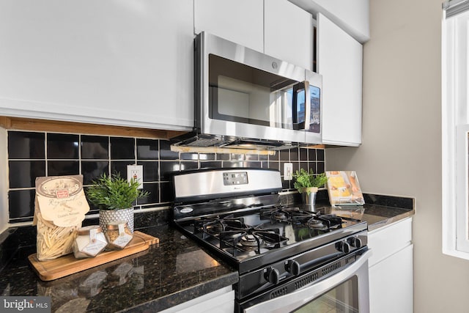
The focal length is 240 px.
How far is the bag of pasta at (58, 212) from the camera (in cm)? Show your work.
Opposite edges: (61, 176), (61, 256)
Actual size ~ 25.2 cm
Size in the image = 256 - 176 = 80 px
Depth = focal length * actual size / size in the image = 240 * 25.2 / 80 = 75.6 cm
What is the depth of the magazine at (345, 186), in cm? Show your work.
Opposite edges: (325, 172), (364, 203)
Actual size ~ 35.9 cm
Size in the image = sqrt((364 - 325)**2 + (203 - 172)**2) = 50 px
Depth = focal length * actual size / size in the image = 240 * 35.9 / 50 = 172.3 cm
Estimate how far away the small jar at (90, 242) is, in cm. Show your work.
Opposite edges: (74, 242), (107, 242)
Actual size ~ 10.5 cm
Size in the image = 107 - 74 = 33 px
Depth = focal length * actual size / size in the image = 240 * 10.5 / 33 = 76.4 cm
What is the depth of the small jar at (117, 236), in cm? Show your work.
Opposite edges: (104, 234), (133, 234)
Actual size ~ 9.6 cm
Size in the image = 133 - 104 = 29 px
Depth = focal length * actual size / size in the image = 240 * 9.6 / 29 = 79.4 cm
